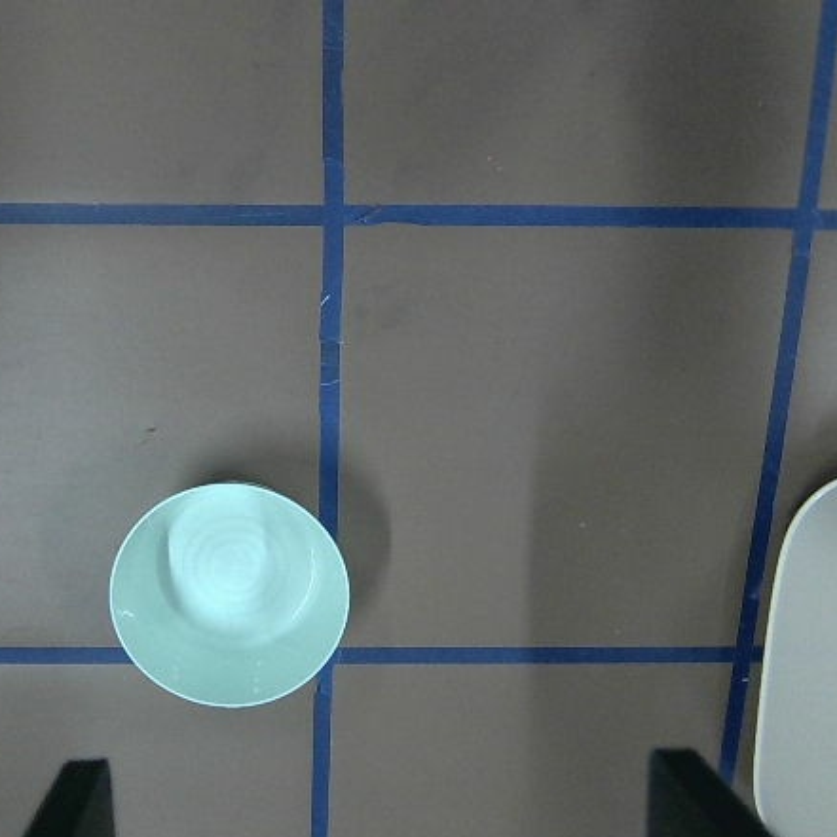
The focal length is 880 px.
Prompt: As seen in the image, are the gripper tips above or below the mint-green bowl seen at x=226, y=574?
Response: The gripper tips appear below the mint-green bowl seen at x=226, y=574 in the image.

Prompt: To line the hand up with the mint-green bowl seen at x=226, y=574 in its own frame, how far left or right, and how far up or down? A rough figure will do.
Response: It's 6 cm left and 4 cm down in the gripper's frame.

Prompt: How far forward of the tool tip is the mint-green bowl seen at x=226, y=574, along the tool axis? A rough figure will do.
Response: 32 cm or so.

